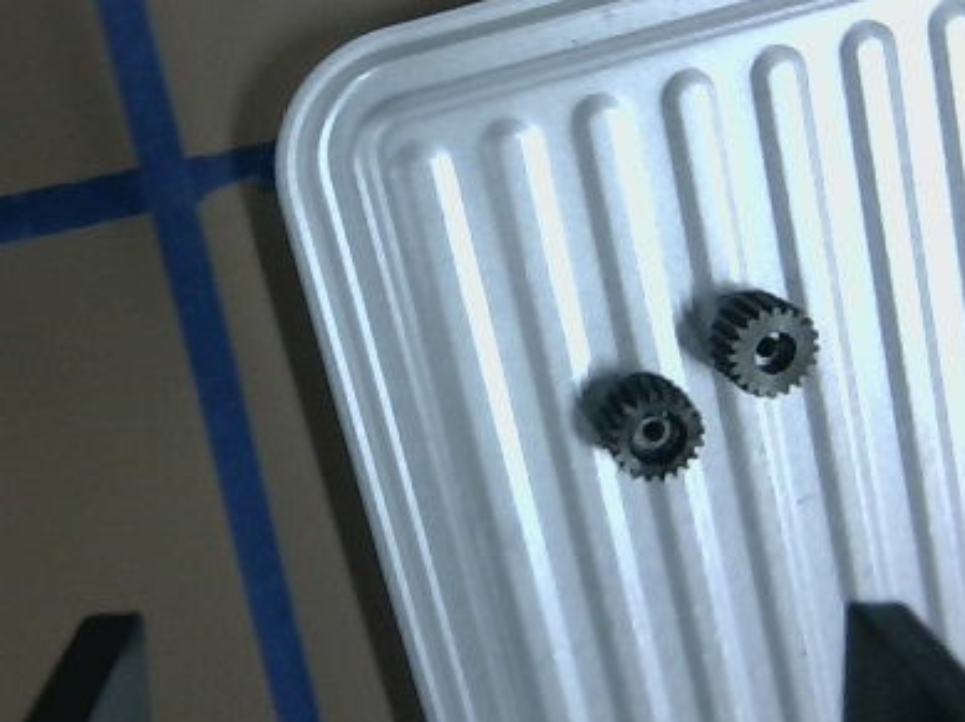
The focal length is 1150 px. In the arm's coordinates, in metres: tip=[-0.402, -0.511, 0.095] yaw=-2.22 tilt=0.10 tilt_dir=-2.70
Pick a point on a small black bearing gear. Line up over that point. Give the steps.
Small black bearing gear: pixel (762, 336)
Going straight down, the gripper lands at: (417, 406)
Gap right in the image ≈ 0.074 m
Gap up in the image ≈ 0.016 m
Image right, in the arm's axes = (cos(yaw), sin(yaw)) = (cos(-2.22), sin(-2.22)) = (-0.605, -0.797)
Image up, in the arm's axes = (-sin(yaw), cos(yaw)) = (0.797, -0.605)
Move = gap right · image right + gap up · image up = 0.074 · (-0.605, -0.797) + 0.016 · (0.797, -0.605) = (-0.032, -0.069) m
New position = tip + move = (-0.402, -0.511) + (-0.032, -0.069) = (-0.434, -0.580) m
Distance to move = √((-0.032)² + (-0.069)²) = 0.076 m
Lined up already (within 0.02 m)? 0.076 ≥ 0.02, so no
